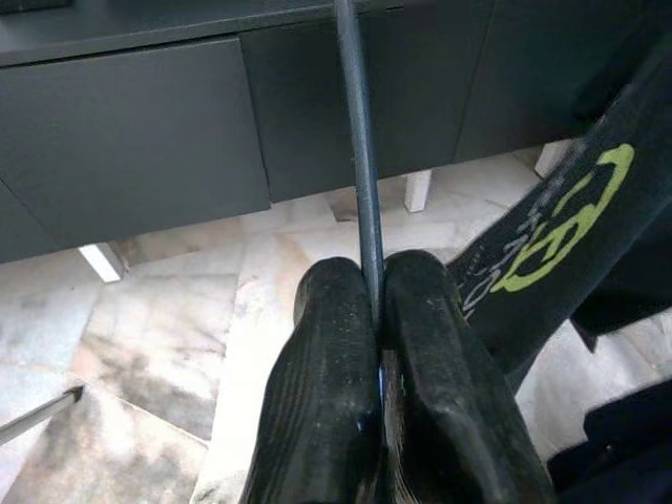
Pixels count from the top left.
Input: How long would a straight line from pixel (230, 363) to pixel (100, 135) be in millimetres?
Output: 472
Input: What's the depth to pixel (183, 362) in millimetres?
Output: 846
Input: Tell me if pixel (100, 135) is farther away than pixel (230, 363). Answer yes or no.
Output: No
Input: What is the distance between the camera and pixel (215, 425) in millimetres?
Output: 776
